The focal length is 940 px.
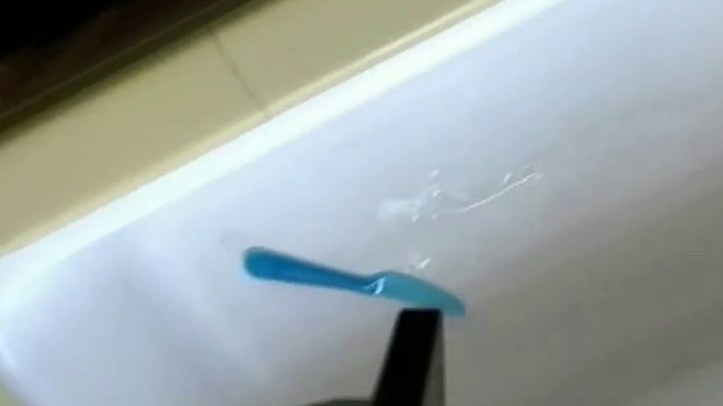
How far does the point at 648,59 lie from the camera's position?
0.657 meters

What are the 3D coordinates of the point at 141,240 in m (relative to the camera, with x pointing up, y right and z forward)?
(-0.027, -0.153, 0.702)

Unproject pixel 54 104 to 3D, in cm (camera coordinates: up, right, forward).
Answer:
(4.8, -15.0, 50.1)

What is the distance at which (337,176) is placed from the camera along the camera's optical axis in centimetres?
69.9

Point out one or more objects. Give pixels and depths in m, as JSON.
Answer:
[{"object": "sink", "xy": [662, 114], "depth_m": 0.673}, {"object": "blue plastic knife", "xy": [353, 281], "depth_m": 0.733}]

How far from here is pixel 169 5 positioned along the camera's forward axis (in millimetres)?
614

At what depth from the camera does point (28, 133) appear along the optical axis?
0.501 m

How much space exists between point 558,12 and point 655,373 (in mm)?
326

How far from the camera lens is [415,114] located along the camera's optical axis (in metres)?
0.678

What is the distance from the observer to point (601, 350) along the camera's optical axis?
0.761 m

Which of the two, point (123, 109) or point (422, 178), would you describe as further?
point (422, 178)

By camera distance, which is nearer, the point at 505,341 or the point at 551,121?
the point at 551,121

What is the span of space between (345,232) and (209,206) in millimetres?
99

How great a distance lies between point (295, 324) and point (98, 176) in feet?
0.932

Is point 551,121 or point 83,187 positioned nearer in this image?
point 83,187

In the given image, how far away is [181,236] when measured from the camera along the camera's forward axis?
717mm

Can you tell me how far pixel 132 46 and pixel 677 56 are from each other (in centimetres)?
36.9

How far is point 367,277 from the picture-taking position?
28.89 inches
